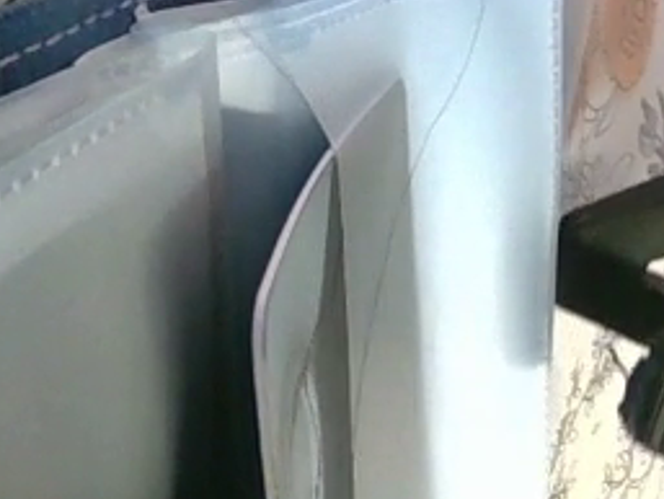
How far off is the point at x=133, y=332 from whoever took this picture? 84 mm
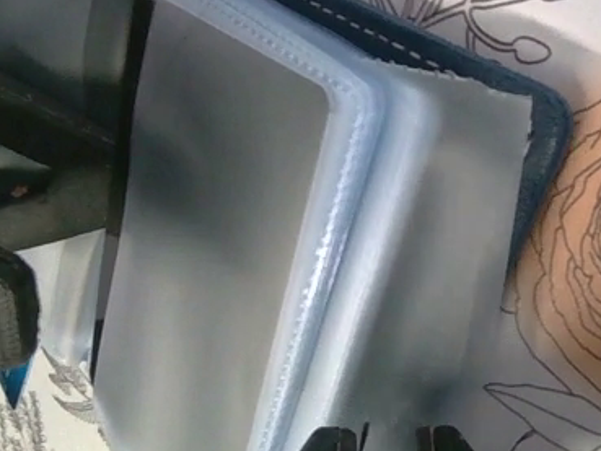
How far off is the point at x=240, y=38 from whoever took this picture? 105 mm
